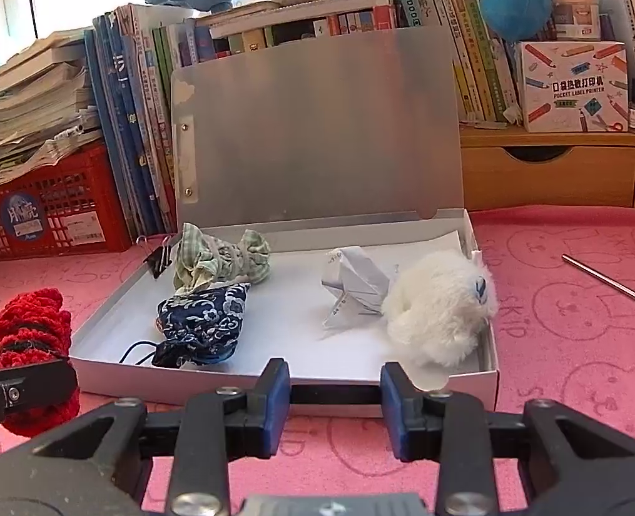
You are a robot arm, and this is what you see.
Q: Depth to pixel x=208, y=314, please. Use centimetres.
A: About 32.6 cm
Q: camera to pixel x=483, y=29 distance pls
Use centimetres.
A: About 45.0 cm
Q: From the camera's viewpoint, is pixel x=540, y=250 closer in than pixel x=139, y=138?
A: Yes
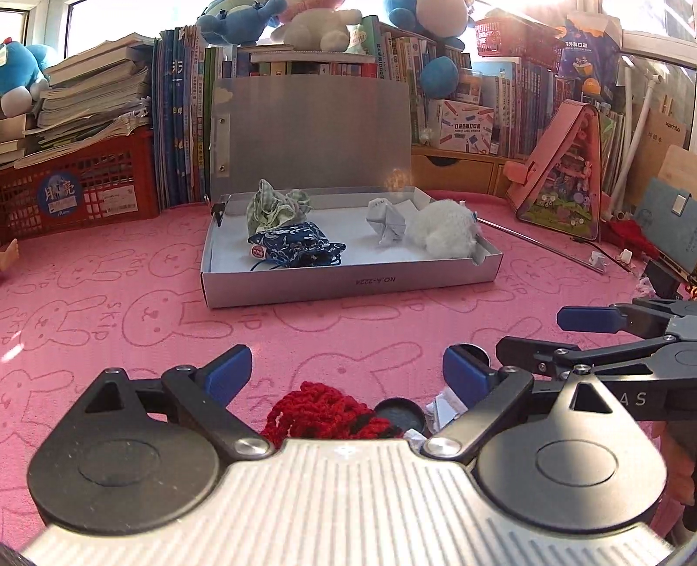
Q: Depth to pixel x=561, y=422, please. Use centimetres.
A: About 5.9 cm
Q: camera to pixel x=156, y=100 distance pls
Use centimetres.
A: About 37.0 cm
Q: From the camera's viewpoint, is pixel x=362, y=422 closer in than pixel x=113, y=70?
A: Yes
